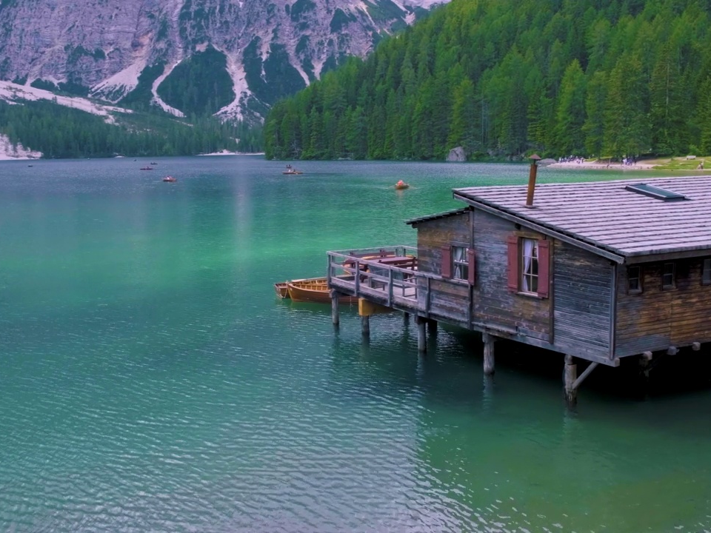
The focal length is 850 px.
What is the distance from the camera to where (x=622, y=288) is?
947 inches

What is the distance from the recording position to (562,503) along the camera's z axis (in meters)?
20.6

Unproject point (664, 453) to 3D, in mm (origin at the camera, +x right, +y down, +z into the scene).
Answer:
(8241, 4988, 22996)

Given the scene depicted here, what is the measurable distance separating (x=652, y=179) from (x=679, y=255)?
10967mm

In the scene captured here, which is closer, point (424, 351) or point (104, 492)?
point (104, 492)

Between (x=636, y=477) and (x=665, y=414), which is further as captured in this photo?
(x=665, y=414)

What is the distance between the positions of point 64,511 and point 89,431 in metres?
5.39

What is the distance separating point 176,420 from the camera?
26389mm

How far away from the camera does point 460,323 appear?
2920cm

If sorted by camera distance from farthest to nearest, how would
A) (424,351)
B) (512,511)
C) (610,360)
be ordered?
(424,351), (610,360), (512,511)

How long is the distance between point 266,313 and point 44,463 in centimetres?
1865

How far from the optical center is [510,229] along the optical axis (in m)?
27.0

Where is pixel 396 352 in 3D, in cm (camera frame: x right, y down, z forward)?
(162, 341, 3378)

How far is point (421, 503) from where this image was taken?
821 inches

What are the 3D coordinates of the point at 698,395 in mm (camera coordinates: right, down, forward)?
(10861, 4102, 27391)

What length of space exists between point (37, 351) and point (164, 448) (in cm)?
1307

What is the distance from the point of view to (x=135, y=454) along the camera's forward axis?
23760 millimetres

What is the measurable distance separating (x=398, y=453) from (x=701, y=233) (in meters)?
11.3

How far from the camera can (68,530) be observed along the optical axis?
64.1 ft

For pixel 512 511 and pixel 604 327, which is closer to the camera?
pixel 512 511

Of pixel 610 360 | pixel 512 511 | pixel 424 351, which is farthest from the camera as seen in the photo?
pixel 424 351

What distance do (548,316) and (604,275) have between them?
2.37 m

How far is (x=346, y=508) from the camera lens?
20.4 meters
